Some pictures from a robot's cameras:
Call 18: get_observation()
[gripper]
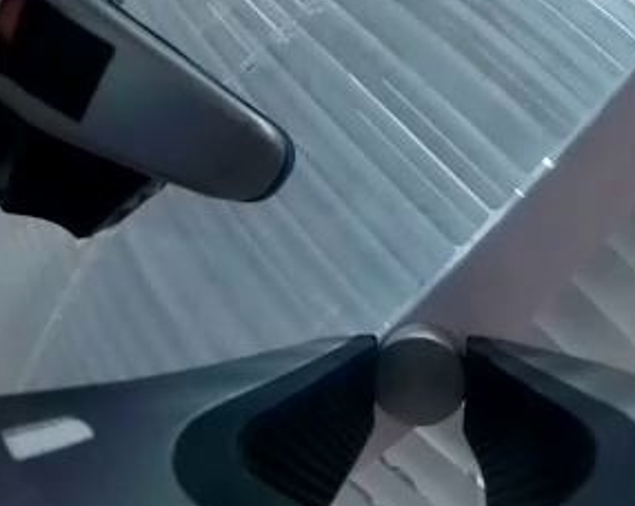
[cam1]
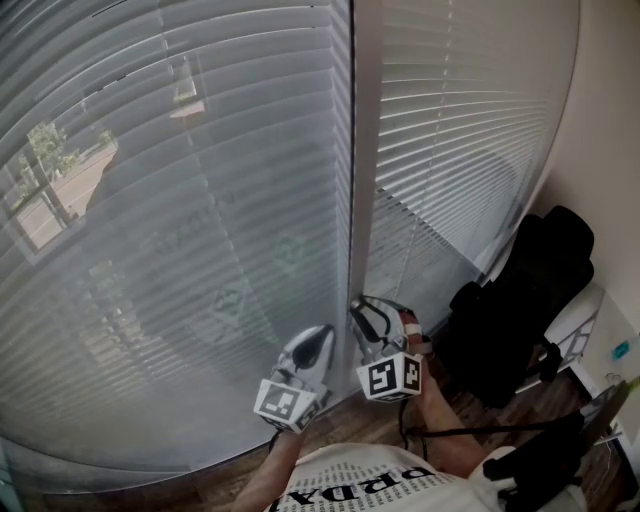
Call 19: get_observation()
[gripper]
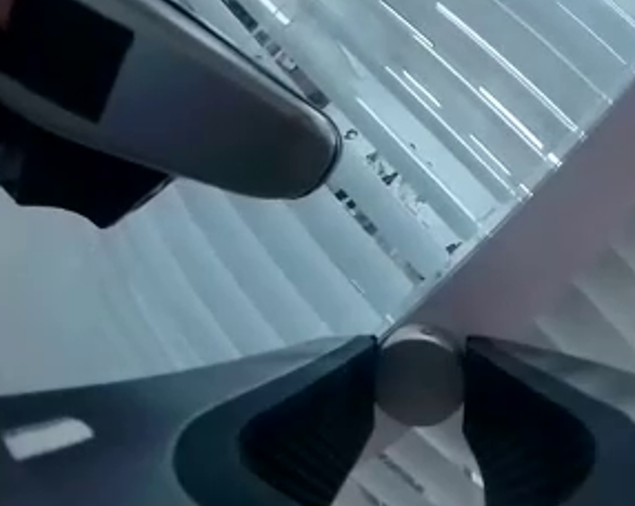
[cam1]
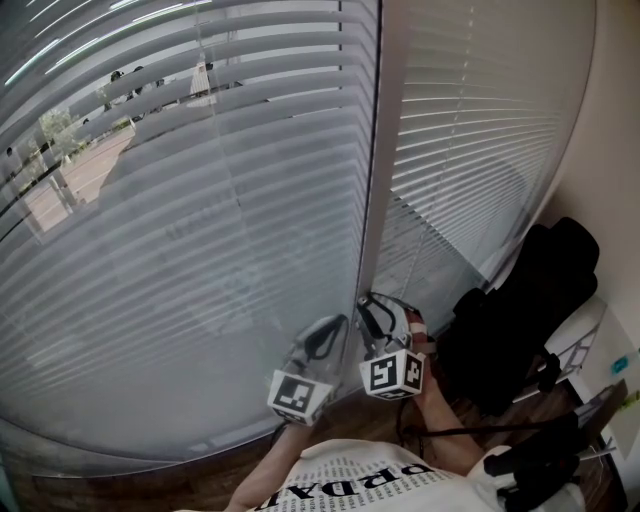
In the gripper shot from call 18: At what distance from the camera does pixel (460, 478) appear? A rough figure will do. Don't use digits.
fourteen centimetres
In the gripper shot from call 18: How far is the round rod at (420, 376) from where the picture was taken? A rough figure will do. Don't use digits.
eleven centimetres
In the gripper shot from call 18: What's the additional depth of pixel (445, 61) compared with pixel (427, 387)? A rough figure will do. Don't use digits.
two centimetres
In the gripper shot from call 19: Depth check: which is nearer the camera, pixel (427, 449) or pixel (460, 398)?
pixel (460, 398)
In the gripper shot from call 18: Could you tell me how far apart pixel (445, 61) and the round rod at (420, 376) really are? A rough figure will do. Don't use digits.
fourteen centimetres
